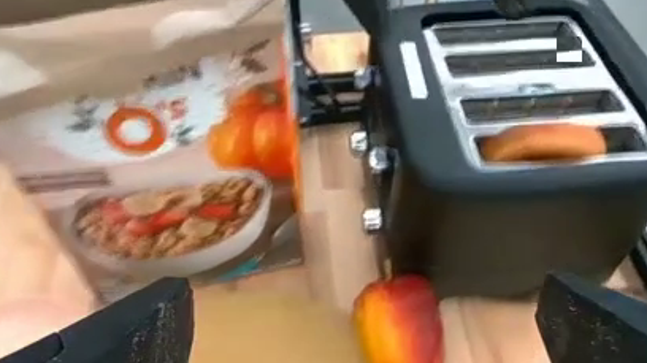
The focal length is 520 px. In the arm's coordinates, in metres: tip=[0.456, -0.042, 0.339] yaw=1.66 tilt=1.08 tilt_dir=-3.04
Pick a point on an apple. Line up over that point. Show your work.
Apple: at (400, 325)
Spot straight below the gripper: below the image
Error right in the image ≈ 0.041 m
Error up in the image ≈ 0.132 m
Image right, in the arm's axes = (cos(yaw), sin(yaw)) = (cos(1.66), sin(1.66)) = (-0.089, 0.996)
Image up, in the arm's axes = (-sin(yaw), cos(yaw)) = (-0.996, -0.089)
Move = error right × image right + error up × image up = 0.041 × (-0.089, 0.996) + 0.132 × (-0.996, -0.089) = (-0.135, 0.029) m
New position = tip + move = (0.456, -0.042) + (-0.135, 0.029) = (0.321, -0.013) m
Length of the move = √((-0.135)² + 0.029²) = 0.138 m
Lined up already (within 0.02 m)? 0.138 ≥ 0.02, so no
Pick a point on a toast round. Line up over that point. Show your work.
Toast round: at (543, 146)
Spot straight below the gripper: below the image
Error right in the image ≈ 0.147 m
Error up in the image ≈ 0.223 m
Image right, in the arm's axes = (cos(yaw), sin(yaw)) = (cos(1.66), sin(1.66)) = (-0.089, 0.996)
Image up, in the arm's axes = (-sin(yaw), cos(yaw)) = (-0.996, -0.089)
Move = error right × image right + error up × image up = 0.147 × (-0.089, 0.996) + 0.223 × (-0.996, -0.089) = (-0.235, 0.127) m
New position = tip + move = (0.456, -0.042) + (-0.235, 0.127) = (0.221, 0.085) m
Length of the move = √((-0.235)² + 0.127²) = 0.267 m
Lined up already (within 0.02 m)? 0.267 ≥ 0.02, so no
